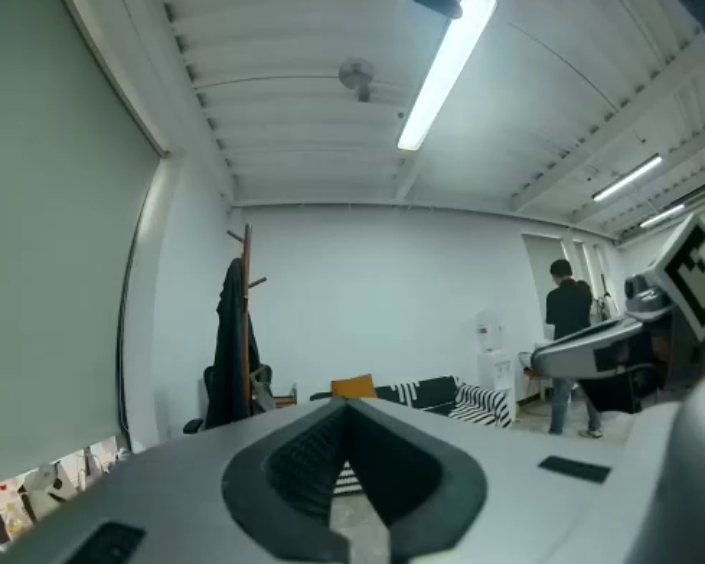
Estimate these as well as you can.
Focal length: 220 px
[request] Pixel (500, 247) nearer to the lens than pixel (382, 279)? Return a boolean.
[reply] false
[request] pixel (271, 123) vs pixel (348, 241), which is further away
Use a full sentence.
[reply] Of pixel (271, 123) and pixel (348, 241), the one sitting further away is pixel (348, 241).
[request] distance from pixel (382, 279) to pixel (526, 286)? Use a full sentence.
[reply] The straight-line distance between pixel (382, 279) and pixel (526, 286) is 7.7 feet.
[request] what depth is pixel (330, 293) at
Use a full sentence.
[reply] The distance from the camera to pixel (330, 293) comes out to 7.8 feet.
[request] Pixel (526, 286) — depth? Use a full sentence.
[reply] The range from the camera to pixel (526, 286) is 9.3 feet.
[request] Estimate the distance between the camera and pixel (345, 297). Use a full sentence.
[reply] Pixel (345, 297) appears at a camera distance of 7.9 feet.
